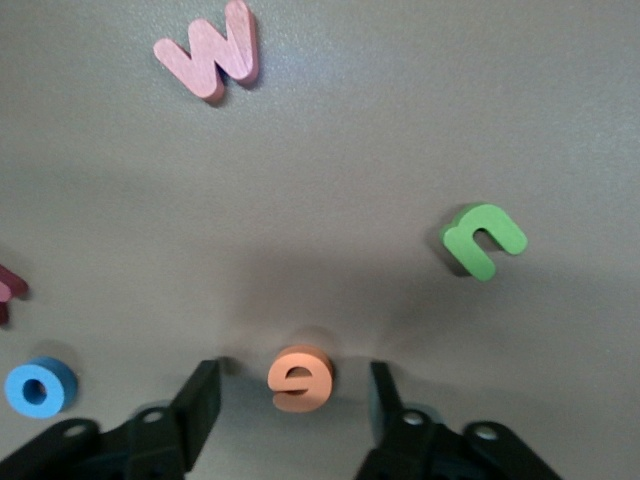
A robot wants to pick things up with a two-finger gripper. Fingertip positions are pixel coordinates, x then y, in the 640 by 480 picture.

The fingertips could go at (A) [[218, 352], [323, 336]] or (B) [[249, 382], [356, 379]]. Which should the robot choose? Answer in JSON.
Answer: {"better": "B", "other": "slips"}

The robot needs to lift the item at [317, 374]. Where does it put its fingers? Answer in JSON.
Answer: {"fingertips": [[244, 363], [359, 388]]}

